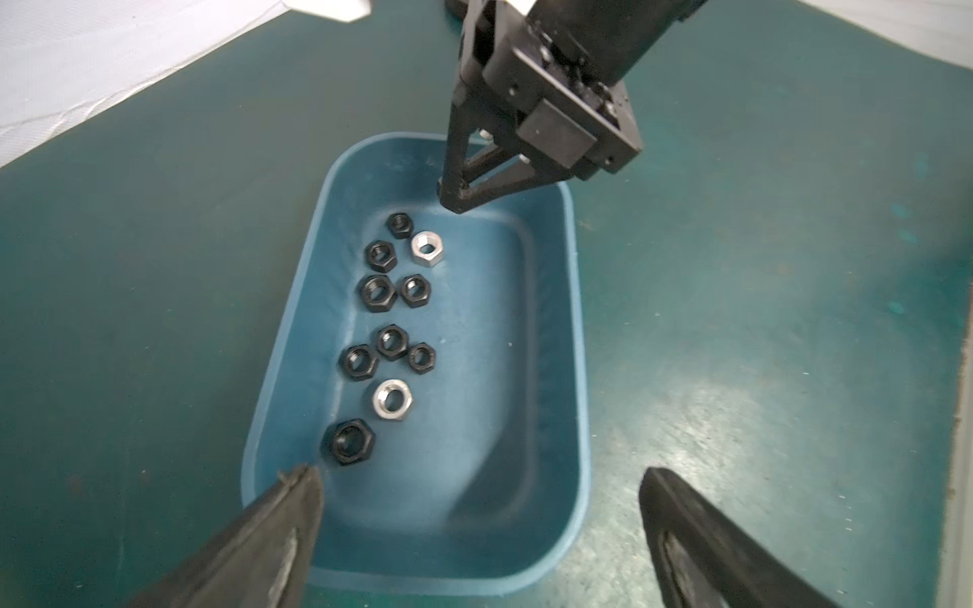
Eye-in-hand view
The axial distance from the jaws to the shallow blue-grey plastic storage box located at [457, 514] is 64 millimeters.
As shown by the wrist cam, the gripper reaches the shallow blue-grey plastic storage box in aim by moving down.
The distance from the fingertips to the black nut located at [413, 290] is 179 millimeters.
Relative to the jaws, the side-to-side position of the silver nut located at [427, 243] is 43 millimeters left.
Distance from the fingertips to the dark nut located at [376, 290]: 187 millimeters.
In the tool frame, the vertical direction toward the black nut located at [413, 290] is down.
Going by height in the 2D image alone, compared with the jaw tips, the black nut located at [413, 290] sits higher.
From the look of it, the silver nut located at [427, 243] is 276 millimeters from the camera.
